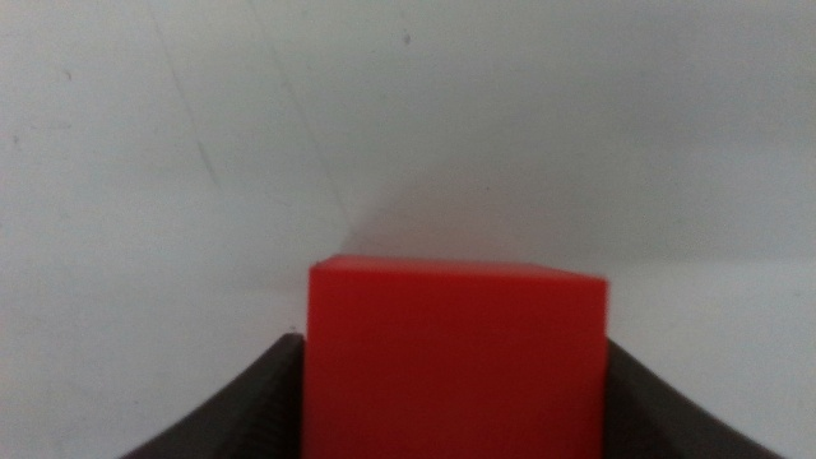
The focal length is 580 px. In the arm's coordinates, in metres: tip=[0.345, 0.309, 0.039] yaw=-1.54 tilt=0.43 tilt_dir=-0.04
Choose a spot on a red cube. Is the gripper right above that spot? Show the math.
Red cube: pixel (455, 357)
Where the gripper would land: (440, 382)
Error right in the image ≈ 0.000 m
Error up in the image ≈ 0.008 m
Image right, in the arm's axes = (cos(yaw), sin(yaw)) = (cos(-1.54), sin(-1.54)) = (0.031, -1.000)
Image up, in the arm's axes = (-sin(yaw), cos(yaw)) = (1.000, 0.031)
Move = error right × image right + error up × image up = 0.000 × (0.031, -1.000) + 0.008 × (1.000, 0.031) = (0.008, 0.000) m
New position = tip + move = (0.345, 0.309) + (0.008, 0.000) = (0.353, 0.309) m
Distance to move = √(0.008² + 0.000²) = 0.008 m
Lined up (within 0.02 m)? 0.008 < 0.02, so yes
